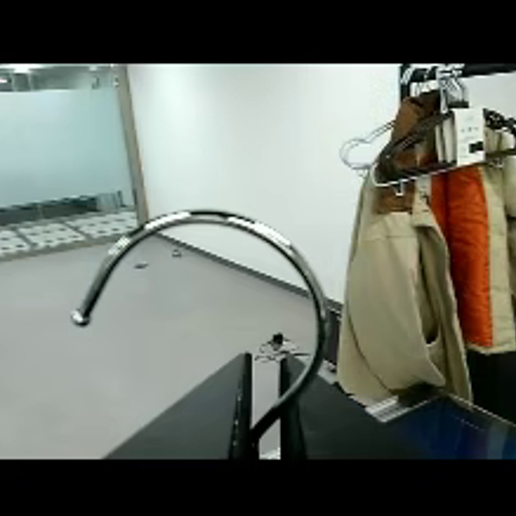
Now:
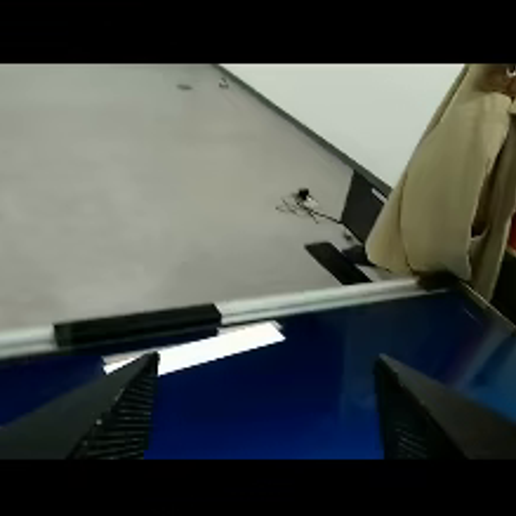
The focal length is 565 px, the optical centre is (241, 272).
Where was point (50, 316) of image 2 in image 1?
out of view
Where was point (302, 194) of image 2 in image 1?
[277, 339]
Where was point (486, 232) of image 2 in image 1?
[440, 336]
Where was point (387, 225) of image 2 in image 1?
[349, 353]
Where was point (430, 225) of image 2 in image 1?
[385, 343]
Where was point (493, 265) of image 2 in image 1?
[457, 364]
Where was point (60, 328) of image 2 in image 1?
out of view
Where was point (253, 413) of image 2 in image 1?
out of view
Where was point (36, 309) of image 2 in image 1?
out of view
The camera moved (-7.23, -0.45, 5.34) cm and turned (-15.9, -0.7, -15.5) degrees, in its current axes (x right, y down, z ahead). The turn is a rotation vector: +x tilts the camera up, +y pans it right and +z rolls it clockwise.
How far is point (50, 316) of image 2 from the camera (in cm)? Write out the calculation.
Same point in image 1: out of view, so can't triangulate
Depth ≈ 188.5 cm
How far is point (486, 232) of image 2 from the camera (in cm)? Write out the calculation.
Same point in image 1: (440, 336)
Lens distortion: small
Without the rotation = (440, 336) rotated by (15.9, 0.7, 15.5) degrees = (443, 232)
Shift in x = 443 - 486 = -43 px
Pixels from centre = 443 - 241 = 202 px
Depth = (focal length * move right - pixels from centre * move ahead) / shift = (565 * (-7.23) - 202 * 5.34) / (-43) = (-4084.95 - 1078.68) / (-43) = -5163.63 / (-43) = 120.1 cm
